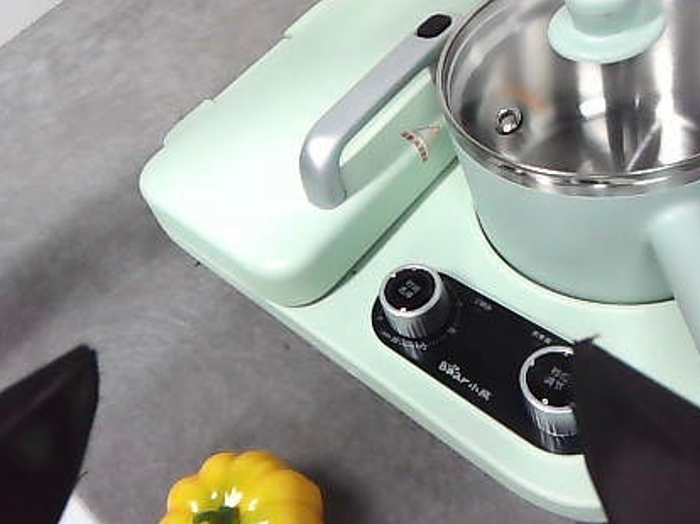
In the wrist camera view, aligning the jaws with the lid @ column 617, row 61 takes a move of 4.9 inches right and 0.1 inches up.
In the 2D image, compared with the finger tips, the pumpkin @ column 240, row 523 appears lower.
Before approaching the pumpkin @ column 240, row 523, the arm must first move 1.7 inches left and 8.1 inches down.
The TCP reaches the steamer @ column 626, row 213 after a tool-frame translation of 4.7 inches right, 2.1 inches down and 7.3 inches forward.
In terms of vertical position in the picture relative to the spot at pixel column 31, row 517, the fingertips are further up.
